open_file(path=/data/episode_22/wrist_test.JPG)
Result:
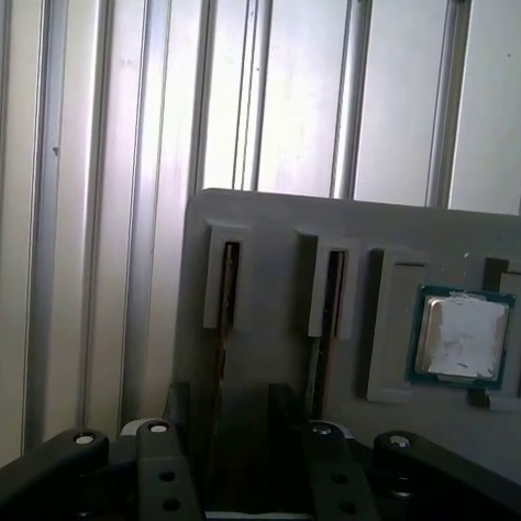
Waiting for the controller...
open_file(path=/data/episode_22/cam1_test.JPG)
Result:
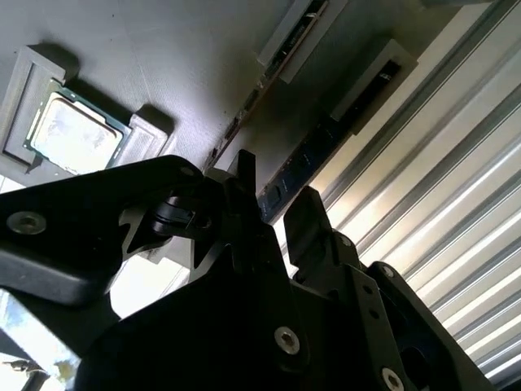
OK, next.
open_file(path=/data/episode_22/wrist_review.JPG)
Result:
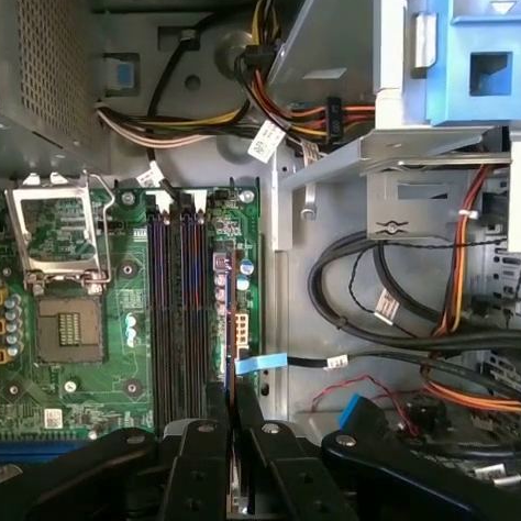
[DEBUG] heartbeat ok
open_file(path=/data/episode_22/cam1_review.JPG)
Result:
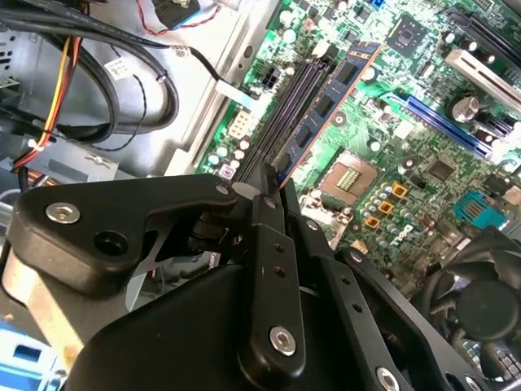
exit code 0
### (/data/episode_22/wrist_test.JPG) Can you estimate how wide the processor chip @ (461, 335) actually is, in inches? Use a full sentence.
The width across the processor chip @ (461, 335) works out to 1.4 inches.

